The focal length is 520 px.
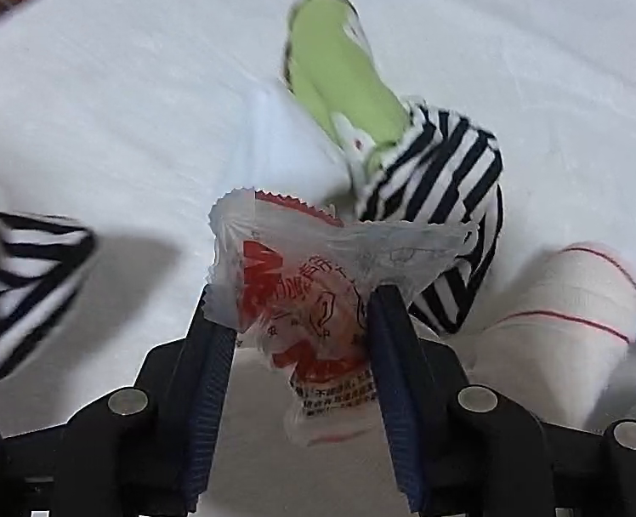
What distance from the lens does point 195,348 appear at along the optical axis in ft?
0.320

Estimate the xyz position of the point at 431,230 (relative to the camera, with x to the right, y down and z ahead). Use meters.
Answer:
(0.029, -0.007, 0.130)

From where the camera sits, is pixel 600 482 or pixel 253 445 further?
pixel 253 445

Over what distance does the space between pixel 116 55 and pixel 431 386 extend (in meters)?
0.280

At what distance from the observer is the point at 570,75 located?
29.4 cm

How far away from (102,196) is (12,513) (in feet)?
0.596

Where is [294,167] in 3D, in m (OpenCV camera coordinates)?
(-0.008, -0.030, 0.169)

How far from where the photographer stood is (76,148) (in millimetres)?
242

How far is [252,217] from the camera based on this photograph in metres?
0.116

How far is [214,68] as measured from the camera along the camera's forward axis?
279 mm

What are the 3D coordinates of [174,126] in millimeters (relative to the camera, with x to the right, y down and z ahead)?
(-73, -66, 252)

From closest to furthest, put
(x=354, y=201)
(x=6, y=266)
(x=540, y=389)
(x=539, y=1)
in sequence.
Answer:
1. (x=6, y=266)
2. (x=540, y=389)
3. (x=354, y=201)
4. (x=539, y=1)

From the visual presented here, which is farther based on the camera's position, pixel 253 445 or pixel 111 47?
pixel 111 47

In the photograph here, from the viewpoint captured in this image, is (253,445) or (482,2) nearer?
(253,445)

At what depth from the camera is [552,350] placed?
150mm

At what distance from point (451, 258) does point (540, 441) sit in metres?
0.067

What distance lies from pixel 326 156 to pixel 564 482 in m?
0.129

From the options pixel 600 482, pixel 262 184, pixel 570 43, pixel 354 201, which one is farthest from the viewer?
pixel 570 43

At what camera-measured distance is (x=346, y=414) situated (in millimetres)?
131

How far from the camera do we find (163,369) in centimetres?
9.2

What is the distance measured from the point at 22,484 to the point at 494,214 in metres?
0.176

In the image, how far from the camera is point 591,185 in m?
0.245

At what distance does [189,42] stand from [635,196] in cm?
27.4
